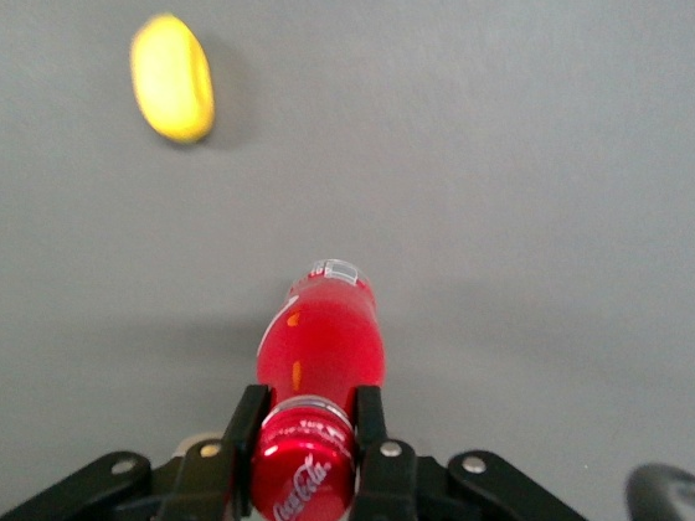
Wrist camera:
How far off is the surface at <416, 70> from whoever took this picture in cm? Round it.
37 cm
How far off is the surface at <224, 460> from whoever took this picture in cm? Round it.
11 cm
How far off is the surface at <673, 211> from whoever took this picture in cm? Round it.
39 cm
How far off is the surface at <247, 225> from whoever took this picture in cm? Round it.
39 cm
How far off is the surface at <636, 124> from whoever took this picture in cm? Round it.
38 cm
How far off is the surface at <550, 383> from whoever took this picture in cm? Round it.
42 cm
Could you check if the surface at <246, 433> is closer to the camera than 6.5 cm? (Y/N)
N
